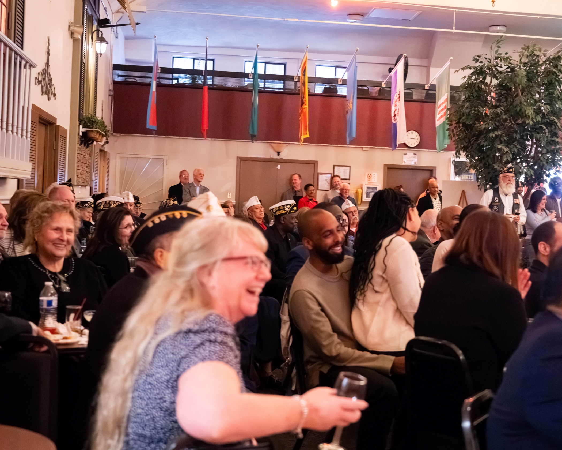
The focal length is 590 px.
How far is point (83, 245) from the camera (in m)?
5.70
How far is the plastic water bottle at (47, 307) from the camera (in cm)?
296.7
